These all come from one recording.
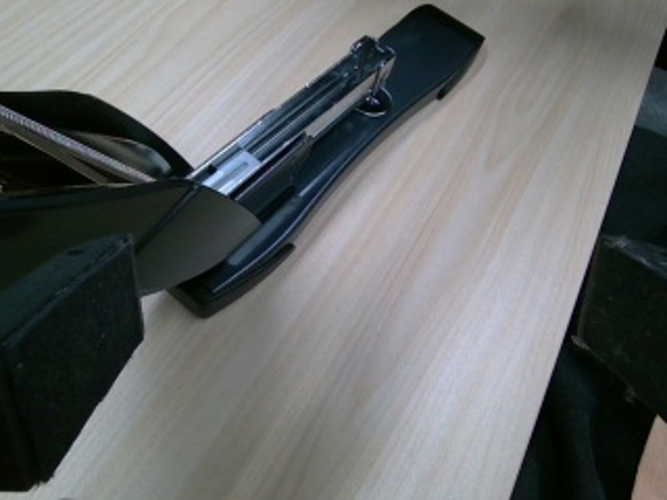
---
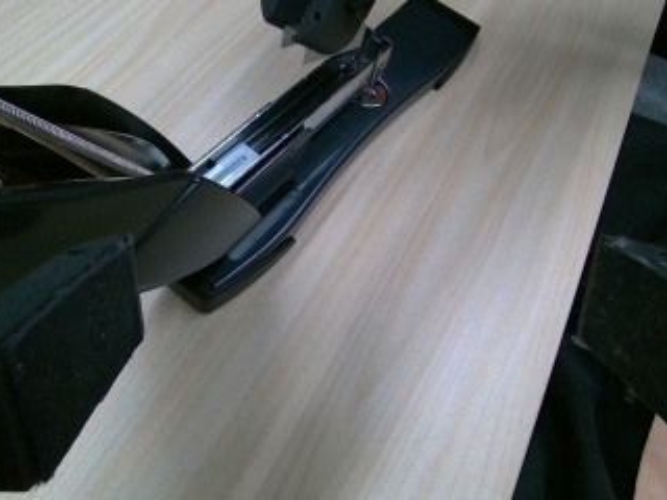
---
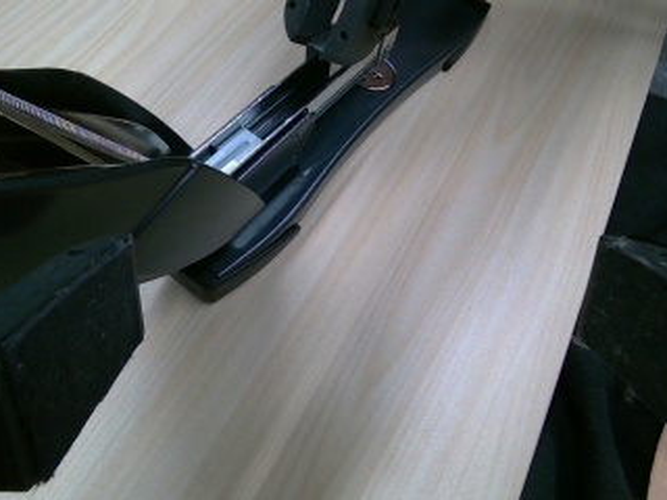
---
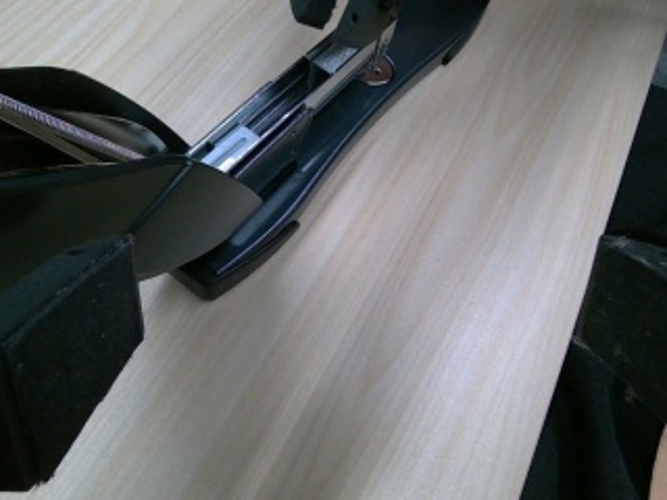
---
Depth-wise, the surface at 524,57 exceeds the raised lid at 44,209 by 7.3 in.
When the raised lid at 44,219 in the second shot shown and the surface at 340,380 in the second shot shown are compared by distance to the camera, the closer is the raised lid at 44,219 in the second shot shown.
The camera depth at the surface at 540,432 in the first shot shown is 7.8 in.
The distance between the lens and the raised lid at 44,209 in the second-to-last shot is 3.2 in.
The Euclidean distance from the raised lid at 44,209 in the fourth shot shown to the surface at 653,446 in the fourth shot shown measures 9.1 in.
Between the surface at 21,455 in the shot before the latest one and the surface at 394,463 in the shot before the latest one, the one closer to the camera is the surface at 21,455 in the shot before the latest one.
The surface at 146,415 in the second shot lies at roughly 6.6 in from the camera.
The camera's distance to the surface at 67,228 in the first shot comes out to 3.0 in.
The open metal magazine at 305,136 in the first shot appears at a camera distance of 7.3 in.
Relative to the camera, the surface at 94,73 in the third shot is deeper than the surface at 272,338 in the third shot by 1.8 in.
